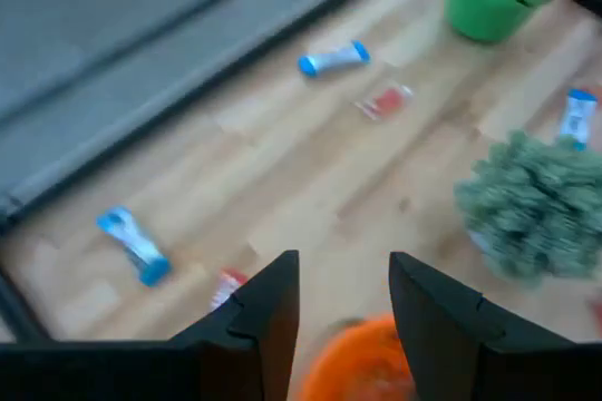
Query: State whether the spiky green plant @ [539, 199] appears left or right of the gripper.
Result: right
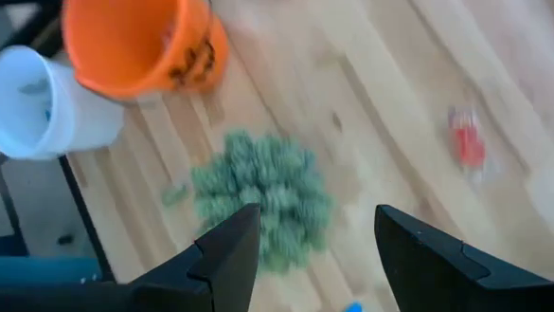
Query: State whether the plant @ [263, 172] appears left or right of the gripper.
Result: left
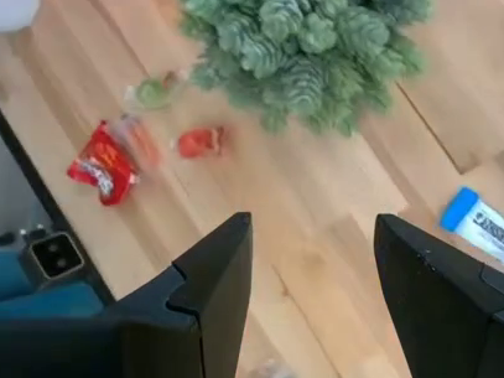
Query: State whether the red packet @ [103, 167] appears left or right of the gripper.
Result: left
